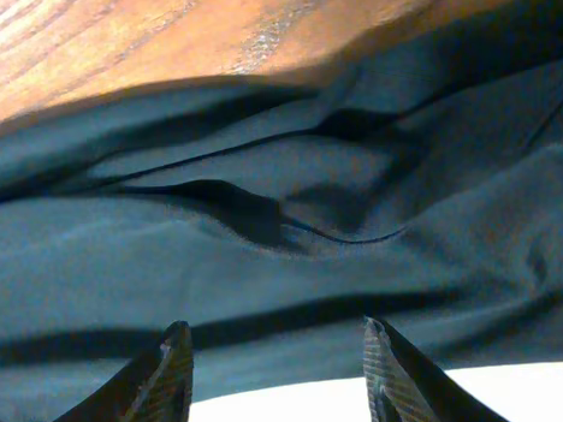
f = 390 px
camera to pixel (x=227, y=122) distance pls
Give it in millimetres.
160 millimetres
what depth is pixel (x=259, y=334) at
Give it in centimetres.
19.5 centimetres
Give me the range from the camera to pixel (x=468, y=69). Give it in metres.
0.130 metres
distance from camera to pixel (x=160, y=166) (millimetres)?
173 millimetres
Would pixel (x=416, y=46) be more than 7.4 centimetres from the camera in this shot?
yes
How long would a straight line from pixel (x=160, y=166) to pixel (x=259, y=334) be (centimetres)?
9.5 centimetres
